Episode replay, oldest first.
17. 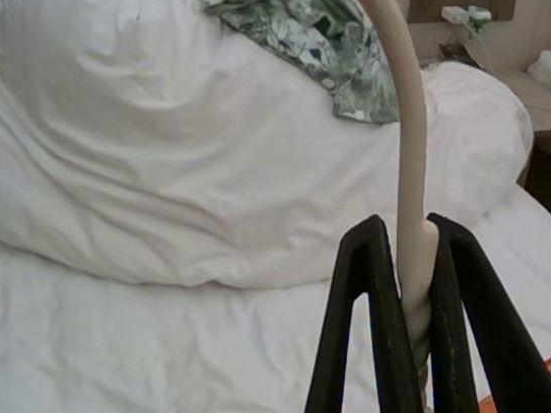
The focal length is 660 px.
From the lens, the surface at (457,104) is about 123 cm away.
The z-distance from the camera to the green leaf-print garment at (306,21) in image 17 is 98 cm.
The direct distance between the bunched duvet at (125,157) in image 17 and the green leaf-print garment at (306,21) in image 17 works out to 32 cm.
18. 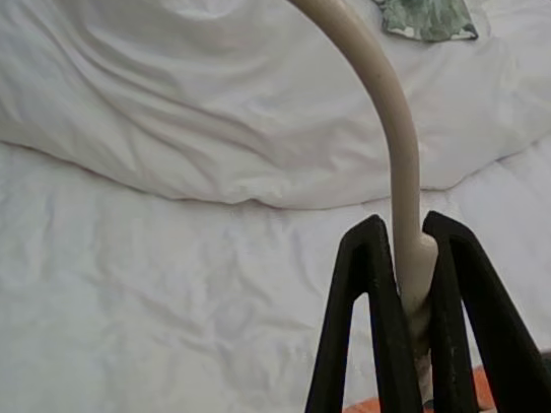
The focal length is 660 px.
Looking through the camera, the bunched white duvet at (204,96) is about 91 cm away.
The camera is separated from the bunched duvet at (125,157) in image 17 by 93 cm.
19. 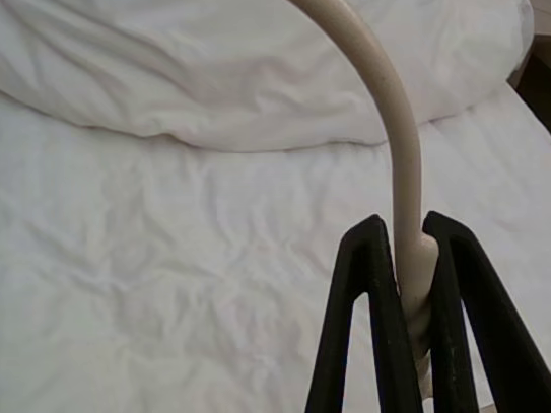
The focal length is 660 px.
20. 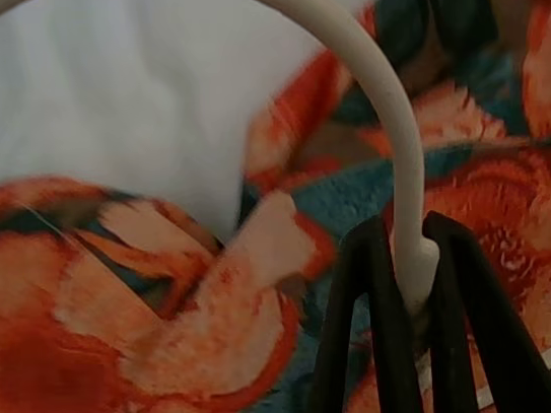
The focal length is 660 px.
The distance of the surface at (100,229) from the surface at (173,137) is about 7 cm.
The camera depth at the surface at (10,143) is 29 cm.
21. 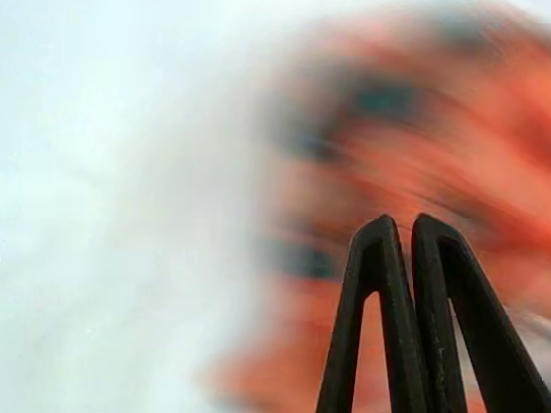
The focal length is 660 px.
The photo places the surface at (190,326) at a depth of 35 cm.
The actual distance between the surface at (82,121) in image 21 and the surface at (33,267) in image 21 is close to 8 cm.
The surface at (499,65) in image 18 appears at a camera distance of 100 cm.
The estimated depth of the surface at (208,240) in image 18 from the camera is 89 cm.
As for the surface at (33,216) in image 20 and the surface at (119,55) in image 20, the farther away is the surface at (119,55) in image 20.
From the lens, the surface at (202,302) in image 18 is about 80 cm away.
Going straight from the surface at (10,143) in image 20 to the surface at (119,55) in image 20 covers 6 cm.
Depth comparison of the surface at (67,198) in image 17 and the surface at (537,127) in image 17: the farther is the surface at (537,127) in image 17.
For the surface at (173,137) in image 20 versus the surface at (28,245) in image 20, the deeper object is the surface at (173,137) in image 20.
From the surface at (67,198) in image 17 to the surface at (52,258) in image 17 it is 10 cm.
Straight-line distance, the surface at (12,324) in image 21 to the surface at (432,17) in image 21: 28 cm.
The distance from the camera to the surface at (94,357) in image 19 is 63 cm.
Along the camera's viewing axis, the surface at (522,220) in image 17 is 109 cm out.
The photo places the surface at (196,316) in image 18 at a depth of 78 cm.
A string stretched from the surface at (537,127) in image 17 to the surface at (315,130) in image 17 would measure 96 cm.
